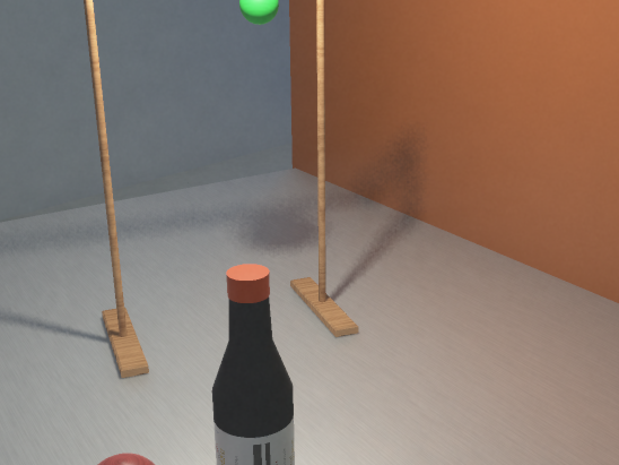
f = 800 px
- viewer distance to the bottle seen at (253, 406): 57 centimeters
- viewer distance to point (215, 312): 103 centimeters
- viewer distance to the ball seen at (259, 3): 86 centimeters
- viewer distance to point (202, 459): 74 centimeters
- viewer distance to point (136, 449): 75 centimeters
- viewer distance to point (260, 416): 57 centimeters
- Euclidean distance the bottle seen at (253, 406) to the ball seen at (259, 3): 47 centimeters
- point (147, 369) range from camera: 88 centimeters
